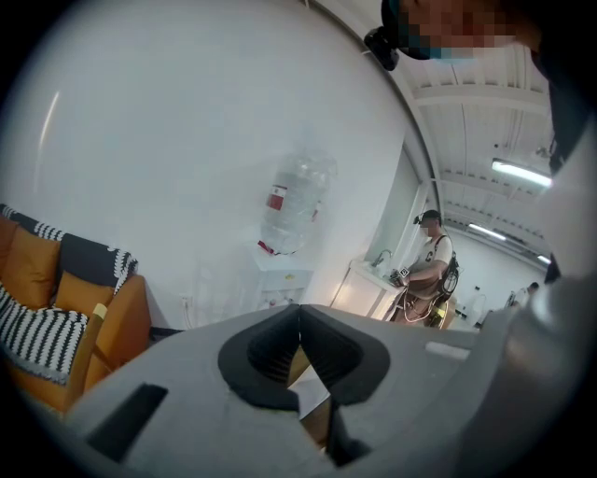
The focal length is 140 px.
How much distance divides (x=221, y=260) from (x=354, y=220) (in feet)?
3.490

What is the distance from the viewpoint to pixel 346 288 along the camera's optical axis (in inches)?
53.70

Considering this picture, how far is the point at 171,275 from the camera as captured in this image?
594 millimetres

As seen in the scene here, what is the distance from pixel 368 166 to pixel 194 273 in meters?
1.502

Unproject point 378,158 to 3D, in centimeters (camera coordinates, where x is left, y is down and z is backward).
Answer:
(-75.4, -73.9, -112.1)

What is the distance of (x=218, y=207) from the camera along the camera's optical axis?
2.082 feet

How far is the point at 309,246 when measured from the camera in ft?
3.286

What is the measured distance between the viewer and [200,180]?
0.551 m

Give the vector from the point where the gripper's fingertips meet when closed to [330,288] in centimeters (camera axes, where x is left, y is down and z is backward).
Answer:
(-31.4, 45.8, -121.7)

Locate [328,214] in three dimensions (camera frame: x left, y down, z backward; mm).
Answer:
(-223, -162, -1002)

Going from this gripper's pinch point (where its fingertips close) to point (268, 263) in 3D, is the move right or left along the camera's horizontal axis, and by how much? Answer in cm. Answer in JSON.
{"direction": "left", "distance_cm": 13.4}

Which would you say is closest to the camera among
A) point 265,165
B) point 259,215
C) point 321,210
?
point 265,165

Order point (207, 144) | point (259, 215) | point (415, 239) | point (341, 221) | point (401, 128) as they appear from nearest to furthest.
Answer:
1. point (207, 144)
2. point (259, 215)
3. point (341, 221)
4. point (401, 128)
5. point (415, 239)

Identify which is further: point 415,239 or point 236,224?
point 415,239

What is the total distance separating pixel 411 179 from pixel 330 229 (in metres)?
2.300

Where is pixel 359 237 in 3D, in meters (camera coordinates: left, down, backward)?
(-0.603, 0.011, -1.315)

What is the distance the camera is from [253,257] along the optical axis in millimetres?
590

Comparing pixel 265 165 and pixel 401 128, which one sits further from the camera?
pixel 401 128

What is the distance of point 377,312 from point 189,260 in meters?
1.461

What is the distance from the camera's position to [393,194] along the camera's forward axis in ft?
5.549

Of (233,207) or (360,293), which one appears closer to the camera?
(233,207)

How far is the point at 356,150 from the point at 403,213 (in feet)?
6.040

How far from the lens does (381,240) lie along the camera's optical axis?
183.6cm

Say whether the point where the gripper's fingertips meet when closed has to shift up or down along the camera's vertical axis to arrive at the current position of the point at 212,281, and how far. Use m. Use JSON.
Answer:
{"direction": "down", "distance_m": 0.210}

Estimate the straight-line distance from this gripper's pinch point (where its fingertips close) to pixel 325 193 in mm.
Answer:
609

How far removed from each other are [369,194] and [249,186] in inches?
41.87

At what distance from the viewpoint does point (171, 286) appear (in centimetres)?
60.6
